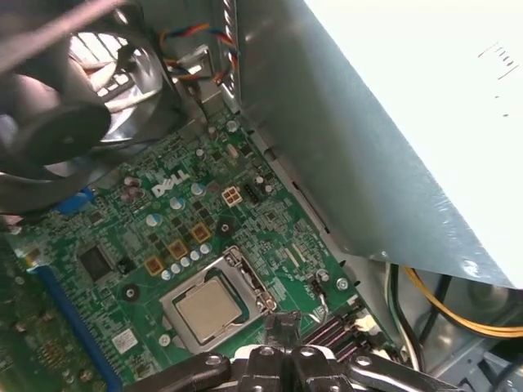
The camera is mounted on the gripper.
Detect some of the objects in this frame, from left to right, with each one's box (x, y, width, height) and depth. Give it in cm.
black cooling fan: [0, 0, 181, 215], 11.8 cm
green computer motherboard: [0, 109, 356, 283], 21.3 cm
black cable: [391, 265, 34, 107], 21.4 cm
yellow cable: [404, 267, 119, 71], 17.1 cm
black cable: [418, 275, 34, 70], 23.2 cm

